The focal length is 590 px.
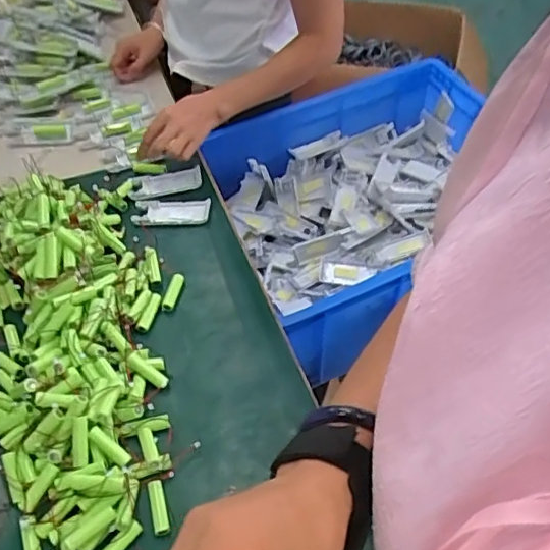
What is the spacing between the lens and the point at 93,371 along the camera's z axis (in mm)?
619

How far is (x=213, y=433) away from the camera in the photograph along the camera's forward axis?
1.968 ft

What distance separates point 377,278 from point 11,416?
18.61 inches

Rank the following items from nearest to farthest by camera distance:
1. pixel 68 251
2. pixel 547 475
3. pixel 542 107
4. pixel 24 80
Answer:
pixel 547 475 → pixel 542 107 → pixel 68 251 → pixel 24 80

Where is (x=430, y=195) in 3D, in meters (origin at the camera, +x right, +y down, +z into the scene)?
(0.250, -0.128, 0.980)

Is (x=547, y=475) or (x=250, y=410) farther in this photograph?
(x=250, y=410)

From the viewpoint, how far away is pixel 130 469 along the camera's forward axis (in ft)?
1.848

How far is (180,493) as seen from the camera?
0.561m

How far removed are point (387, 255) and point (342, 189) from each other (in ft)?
0.535

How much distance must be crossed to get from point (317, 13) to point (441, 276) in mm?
642

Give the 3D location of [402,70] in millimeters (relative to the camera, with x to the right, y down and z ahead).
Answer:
(219, -350, 1053)

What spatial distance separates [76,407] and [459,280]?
429mm

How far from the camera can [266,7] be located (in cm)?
86.4

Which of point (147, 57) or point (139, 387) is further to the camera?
point (147, 57)

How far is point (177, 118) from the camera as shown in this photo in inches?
31.33

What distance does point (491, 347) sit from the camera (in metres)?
0.257

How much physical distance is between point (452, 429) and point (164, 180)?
2.196 ft

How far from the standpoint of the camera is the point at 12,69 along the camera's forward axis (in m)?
1.026

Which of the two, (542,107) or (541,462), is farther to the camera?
(542,107)

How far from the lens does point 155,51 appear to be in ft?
3.343

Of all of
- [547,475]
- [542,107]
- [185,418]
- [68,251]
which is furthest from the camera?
[68,251]

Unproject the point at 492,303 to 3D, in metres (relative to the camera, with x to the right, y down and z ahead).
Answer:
(0.093, 0.012, 0.257)

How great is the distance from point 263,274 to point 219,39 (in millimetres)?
365
